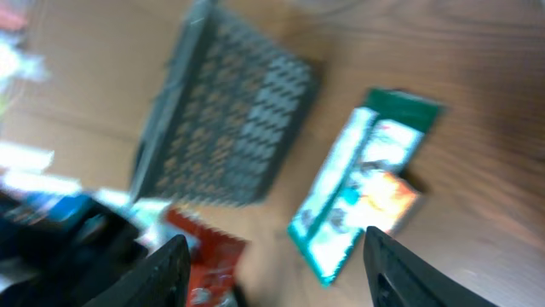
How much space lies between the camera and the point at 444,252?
0.980 ft

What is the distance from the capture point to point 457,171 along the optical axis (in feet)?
1.018

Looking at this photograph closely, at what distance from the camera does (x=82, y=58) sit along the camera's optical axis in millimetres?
755

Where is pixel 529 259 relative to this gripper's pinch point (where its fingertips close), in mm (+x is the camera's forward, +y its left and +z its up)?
(146, -228, -59)

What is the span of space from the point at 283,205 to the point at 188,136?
9.35 inches

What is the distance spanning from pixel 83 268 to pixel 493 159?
0.362 metres

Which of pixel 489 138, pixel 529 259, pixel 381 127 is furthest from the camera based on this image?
pixel 381 127

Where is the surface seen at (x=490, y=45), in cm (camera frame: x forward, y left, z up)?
(31.8, -25.7, 12.4)

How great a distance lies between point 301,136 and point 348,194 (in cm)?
20.8

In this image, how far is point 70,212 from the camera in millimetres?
157

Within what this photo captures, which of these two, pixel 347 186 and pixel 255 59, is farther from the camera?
pixel 255 59

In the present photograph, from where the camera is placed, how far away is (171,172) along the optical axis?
19.82 inches

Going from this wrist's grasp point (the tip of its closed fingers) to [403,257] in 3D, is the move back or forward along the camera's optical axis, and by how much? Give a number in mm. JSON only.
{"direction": "back", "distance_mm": 25}

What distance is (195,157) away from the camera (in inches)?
20.23

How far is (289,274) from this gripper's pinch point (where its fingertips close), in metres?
0.449

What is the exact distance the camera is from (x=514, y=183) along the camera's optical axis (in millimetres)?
264

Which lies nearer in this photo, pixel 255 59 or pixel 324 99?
pixel 255 59

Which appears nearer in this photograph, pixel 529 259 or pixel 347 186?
pixel 529 259

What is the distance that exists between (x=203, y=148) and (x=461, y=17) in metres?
0.440

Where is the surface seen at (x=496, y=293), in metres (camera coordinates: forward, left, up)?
(0.253, -0.209, -0.130)

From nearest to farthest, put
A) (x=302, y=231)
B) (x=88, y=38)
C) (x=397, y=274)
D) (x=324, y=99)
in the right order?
1. (x=397, y=274)
2. (x=302, y=231)
3. (x=324, y=99)
4. (x=88, y=38)

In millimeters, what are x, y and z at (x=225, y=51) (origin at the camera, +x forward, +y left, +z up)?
(461, 75, 168)

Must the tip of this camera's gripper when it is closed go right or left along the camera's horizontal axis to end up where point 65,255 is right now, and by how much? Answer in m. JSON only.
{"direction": "left", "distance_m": 0.109}

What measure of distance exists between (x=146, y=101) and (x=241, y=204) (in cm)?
48.1

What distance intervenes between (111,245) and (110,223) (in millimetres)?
14

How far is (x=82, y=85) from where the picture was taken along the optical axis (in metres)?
0.779

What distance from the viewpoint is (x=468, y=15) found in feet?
1.151
